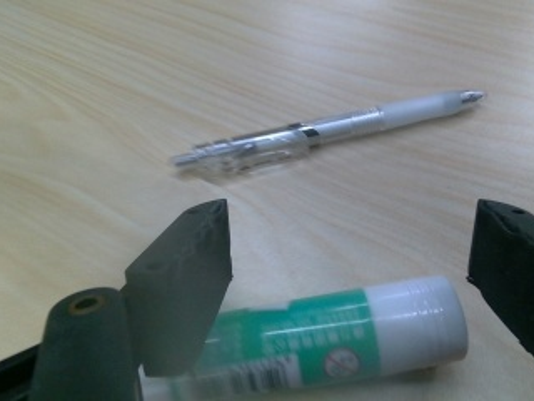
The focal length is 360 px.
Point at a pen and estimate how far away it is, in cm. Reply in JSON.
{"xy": [227, 156], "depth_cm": 15.7}
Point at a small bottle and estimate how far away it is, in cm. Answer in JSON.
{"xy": [387, 329], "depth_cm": 9.6}
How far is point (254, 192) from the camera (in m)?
0.15
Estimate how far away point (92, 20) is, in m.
0.23
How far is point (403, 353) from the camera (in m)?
0.10
